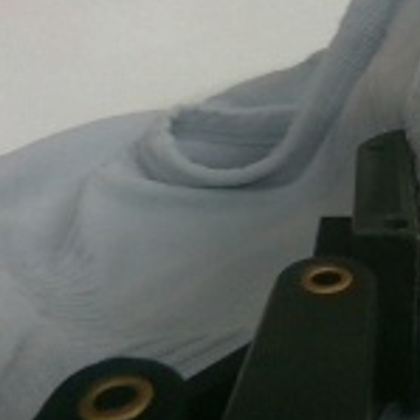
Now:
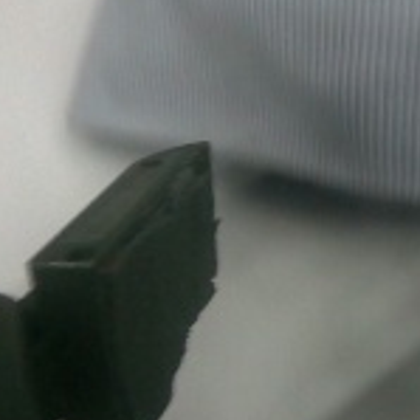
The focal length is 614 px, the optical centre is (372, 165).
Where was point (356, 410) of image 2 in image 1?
out of view
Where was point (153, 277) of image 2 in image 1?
on the gripper
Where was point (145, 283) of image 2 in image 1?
on the gripper
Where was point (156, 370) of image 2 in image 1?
on the gripper
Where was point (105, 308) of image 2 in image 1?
on the gripper
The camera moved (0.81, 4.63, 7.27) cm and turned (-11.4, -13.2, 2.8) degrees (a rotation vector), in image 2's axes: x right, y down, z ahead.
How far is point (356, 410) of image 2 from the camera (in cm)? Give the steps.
Same point in image 1: out of view, so can't triangulate
Depth by eye ~ 12.5 cm
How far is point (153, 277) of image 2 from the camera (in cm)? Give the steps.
Same point in image 1: it moves with the camera, so can't triangulate
Depth by eye ~ 7.6 cm
